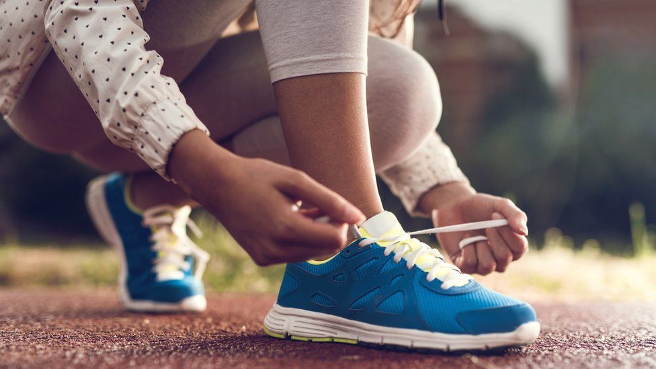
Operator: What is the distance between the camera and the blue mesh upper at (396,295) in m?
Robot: about 0.862 metres
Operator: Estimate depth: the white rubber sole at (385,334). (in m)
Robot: about 0.861 metres
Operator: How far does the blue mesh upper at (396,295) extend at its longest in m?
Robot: about 0.238 metres
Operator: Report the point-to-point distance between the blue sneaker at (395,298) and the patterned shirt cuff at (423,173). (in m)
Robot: about 0.289 metres
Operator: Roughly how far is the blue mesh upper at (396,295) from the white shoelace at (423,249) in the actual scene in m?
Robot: about 0.053 metres
